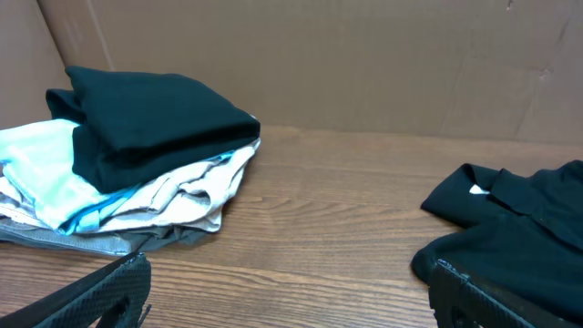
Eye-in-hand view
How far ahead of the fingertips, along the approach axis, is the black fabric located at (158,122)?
25.0 cm
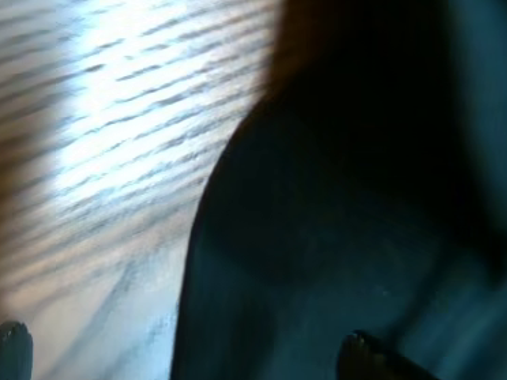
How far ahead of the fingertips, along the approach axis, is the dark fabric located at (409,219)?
5.2 cm
